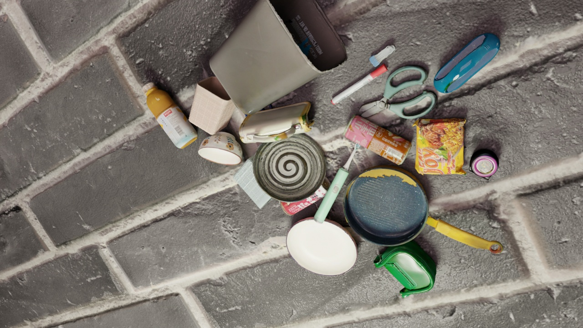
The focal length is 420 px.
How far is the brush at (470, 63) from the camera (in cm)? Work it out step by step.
Edges: (436, 89), (497, 36)
Physical span parallel to the image plane ≈ 15.8 cm
Span in pixels = sqrt((497 - 436)^2 + (89 - 36)^2) = 81 px
Depth = focal length * physical span / span in pixels = 420 * 15.8 / 81 = 81.9 cm
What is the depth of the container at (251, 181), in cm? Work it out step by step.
Edges: (242, 165), (262, 208)
Physical span parallel to the image plane ≈ 12.1 cm
Span in pixels = sqrt((262 - 242)^2 + (208 - 165)^2) = 47 px
Depth = focal length * physical span / span in pixels = 420 * 12.1 / 47 = 108.1 cm
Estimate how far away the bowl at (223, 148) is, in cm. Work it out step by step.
Edges: (197, 151), (242, 151)
Physical span parallel to the image plane ≈ 11.7 cm
Span in pixels = 242 - 197 = 45 px
Depth = focal length * physical span / span in pixels = 420 * 11.7 / 45 = 109.2 cm
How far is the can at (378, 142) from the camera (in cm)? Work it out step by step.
Edges: (347, 125), (406, 155)
Physical span parallel to the image plane ≈ 15.0 cm
Span in pixels = sqrt((406 - 347)^2 + (155 - 125)^2) = 66 px
Depth = focal length * physical span / span in pixels = 420 * 15.0 / 66 = 95.5 cm
